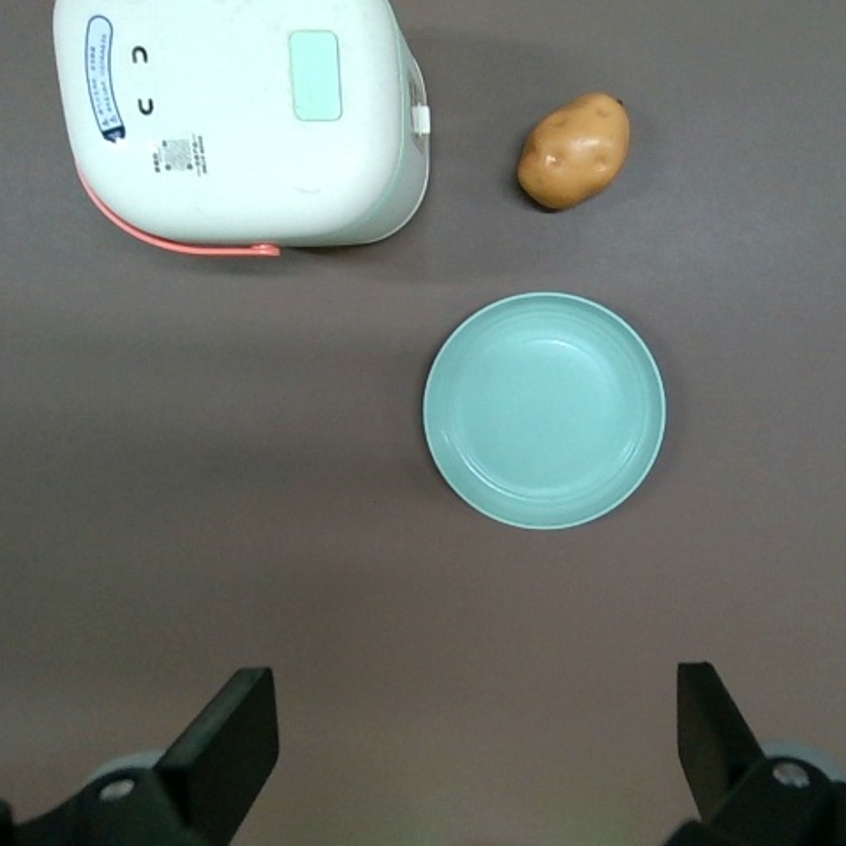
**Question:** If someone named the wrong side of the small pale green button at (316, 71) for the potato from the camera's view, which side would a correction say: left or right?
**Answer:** Right.

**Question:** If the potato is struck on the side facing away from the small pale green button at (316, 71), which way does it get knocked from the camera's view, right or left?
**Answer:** Left.

